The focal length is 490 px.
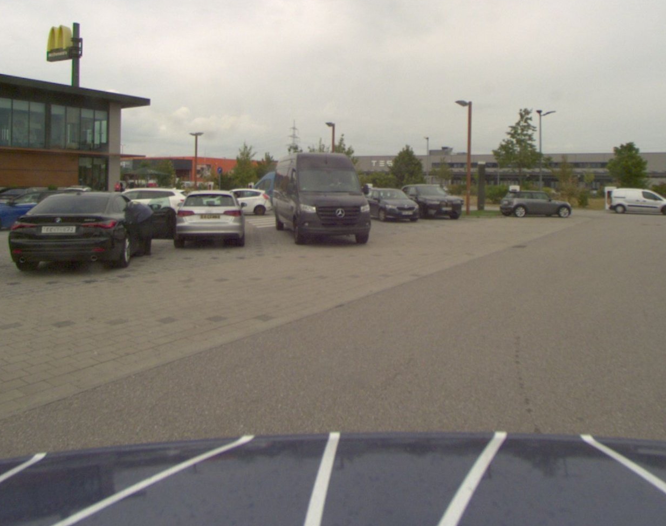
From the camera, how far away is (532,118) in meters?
28.1

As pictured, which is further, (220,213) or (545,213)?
(545,213)

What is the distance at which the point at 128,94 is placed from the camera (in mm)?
41615

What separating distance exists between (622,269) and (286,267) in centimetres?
668

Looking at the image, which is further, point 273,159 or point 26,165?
point 273,159

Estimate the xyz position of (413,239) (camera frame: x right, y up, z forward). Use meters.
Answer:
(2.55, 0.79, 15.46)

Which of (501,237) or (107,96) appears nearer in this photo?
(501,237)

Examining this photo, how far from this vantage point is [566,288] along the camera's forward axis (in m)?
8.11

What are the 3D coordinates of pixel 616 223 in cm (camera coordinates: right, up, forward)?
(1274, 182, 2196)

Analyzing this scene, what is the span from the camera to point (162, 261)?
11.0m

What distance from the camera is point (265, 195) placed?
26.1 m

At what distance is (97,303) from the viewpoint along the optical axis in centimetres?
739

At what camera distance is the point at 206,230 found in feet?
38.5

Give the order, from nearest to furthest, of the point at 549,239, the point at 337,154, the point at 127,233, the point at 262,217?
1. the point at 127,233
2. the point at 549,239
3. the point at 262,217
4. the point at 337,154

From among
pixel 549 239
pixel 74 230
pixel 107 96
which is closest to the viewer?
pixel 74 230

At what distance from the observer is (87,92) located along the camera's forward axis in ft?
128

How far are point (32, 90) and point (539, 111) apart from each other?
37.3m

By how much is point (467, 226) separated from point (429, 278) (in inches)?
455

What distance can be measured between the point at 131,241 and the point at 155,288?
2.55 m

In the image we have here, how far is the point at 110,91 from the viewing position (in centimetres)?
4020

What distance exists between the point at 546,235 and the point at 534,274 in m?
8.56

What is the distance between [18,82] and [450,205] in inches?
1294

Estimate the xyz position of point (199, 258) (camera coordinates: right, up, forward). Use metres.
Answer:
(-3.04, 0.14, 11.35)
